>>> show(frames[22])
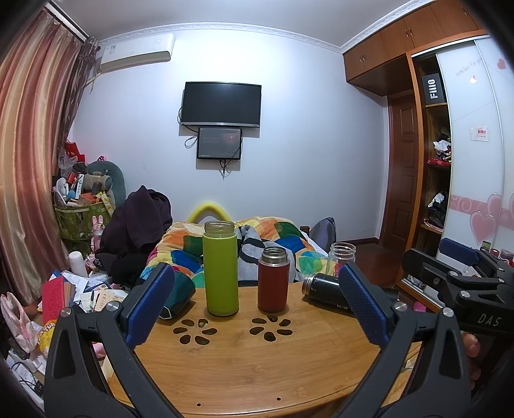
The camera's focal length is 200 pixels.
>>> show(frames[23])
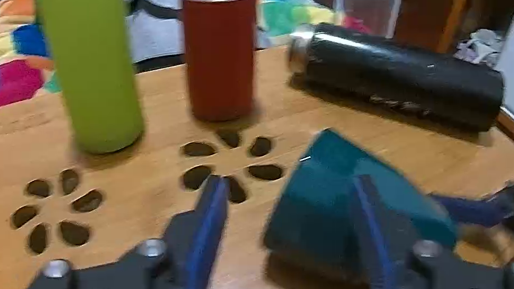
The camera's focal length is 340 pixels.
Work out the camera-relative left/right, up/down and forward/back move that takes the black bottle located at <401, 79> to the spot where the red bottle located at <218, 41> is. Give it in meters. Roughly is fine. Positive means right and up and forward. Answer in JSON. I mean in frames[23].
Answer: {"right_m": -0.15, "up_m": 0.02, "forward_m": -0.05}
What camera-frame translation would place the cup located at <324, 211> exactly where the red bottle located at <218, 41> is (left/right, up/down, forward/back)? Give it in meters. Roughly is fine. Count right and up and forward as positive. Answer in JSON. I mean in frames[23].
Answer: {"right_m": -0.07, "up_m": 0.09, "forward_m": 0.10}
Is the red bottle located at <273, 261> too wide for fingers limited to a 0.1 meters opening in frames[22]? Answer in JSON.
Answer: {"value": false}
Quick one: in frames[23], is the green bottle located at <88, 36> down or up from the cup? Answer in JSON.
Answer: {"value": "up"}
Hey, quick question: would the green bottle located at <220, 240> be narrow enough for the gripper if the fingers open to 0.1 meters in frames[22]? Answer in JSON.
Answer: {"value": true}
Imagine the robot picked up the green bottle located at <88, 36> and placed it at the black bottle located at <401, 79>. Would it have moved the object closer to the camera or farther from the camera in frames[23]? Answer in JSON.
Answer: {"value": "farther"}
